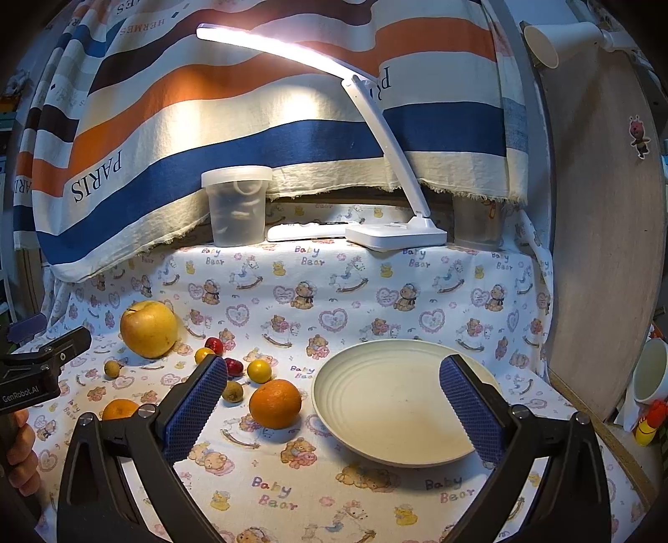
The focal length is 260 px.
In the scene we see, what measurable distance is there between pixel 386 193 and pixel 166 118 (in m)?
0.376

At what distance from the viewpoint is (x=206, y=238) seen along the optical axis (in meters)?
0.363

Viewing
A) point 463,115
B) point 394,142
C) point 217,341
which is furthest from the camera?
point 217,341

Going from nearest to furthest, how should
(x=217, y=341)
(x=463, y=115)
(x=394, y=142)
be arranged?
(x=463, y=115)
(x=394, y=142)
(x=217, y=341)

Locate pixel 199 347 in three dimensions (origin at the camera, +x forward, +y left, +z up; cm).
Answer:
(32.7, 19.5, -9.5)

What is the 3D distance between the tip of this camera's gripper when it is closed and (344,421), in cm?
12.0

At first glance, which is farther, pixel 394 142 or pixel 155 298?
pixel 155 298

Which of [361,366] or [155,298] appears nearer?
[361,366]

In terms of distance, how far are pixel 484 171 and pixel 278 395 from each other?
0.313 meters

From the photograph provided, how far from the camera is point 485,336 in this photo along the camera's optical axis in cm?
29.2

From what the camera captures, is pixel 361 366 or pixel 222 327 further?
pixel 222 327

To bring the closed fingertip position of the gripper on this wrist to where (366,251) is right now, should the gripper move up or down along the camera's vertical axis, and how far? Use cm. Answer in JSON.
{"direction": "up", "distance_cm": 7.3}

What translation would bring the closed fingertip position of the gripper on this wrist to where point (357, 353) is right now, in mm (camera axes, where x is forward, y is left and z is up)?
(173, -27, -50)

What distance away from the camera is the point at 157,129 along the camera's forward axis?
238 millimetres

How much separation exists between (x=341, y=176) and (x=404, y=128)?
128 millimetres

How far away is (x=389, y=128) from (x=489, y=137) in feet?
0.402

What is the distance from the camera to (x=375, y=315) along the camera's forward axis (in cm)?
32.1

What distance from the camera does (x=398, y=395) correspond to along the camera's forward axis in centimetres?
24.3

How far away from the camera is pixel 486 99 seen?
7.83 inches

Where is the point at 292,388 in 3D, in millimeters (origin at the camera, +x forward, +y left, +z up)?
(210, 37, -94)

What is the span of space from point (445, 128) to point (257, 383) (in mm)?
367

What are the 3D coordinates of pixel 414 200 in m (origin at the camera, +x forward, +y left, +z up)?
(0.329, -0.111, 0.113)

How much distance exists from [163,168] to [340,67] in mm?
255

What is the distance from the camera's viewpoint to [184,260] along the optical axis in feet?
1.026

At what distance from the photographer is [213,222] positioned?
32.0 cm

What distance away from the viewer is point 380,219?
39.9 centimetres

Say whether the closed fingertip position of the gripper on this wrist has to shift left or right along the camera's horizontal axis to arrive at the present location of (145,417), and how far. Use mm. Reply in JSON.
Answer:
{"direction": "left", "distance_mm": 61}
